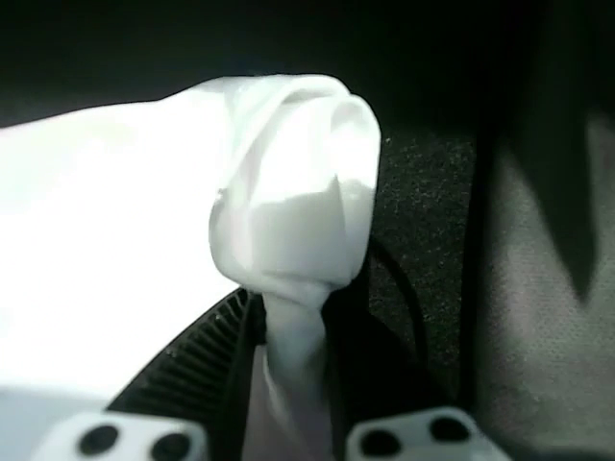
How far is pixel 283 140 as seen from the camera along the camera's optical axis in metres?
0.117

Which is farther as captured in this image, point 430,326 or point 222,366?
point 430,326

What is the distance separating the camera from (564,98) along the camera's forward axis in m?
0.117

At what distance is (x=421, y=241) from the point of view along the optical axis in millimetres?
138

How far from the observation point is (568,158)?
0.387 feet

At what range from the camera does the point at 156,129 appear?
0.121m

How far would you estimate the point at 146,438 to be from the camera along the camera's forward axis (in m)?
0.072

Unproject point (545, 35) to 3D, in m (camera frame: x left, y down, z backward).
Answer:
(-0.061, -0.053, -0.117)

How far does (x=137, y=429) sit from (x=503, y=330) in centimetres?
10.1

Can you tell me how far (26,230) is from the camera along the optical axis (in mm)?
127

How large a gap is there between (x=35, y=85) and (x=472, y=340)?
0.498ft

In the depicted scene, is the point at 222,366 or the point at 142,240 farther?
the point at 142,240

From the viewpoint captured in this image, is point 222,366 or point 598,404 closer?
point 222,366

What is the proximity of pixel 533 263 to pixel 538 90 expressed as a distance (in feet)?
0.156

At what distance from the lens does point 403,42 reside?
0.123 meters

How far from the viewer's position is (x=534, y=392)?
0.128 m

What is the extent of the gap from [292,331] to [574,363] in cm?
8.1

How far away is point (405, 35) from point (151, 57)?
7.2 cm

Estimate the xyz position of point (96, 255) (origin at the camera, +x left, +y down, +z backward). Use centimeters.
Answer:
(6.5, 0.7, -12.9)

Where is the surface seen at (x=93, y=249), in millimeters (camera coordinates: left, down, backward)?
(66, 5, -128)

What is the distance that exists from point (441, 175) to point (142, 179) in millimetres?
88
